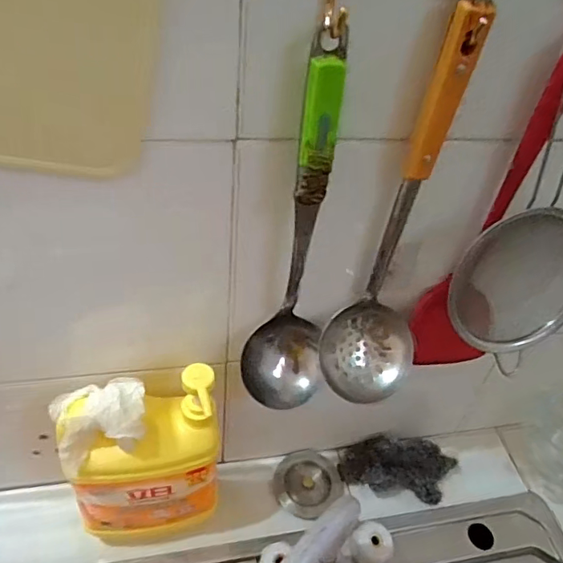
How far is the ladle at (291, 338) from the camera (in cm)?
40.5
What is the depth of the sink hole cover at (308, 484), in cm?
64.4
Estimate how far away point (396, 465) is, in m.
0.642
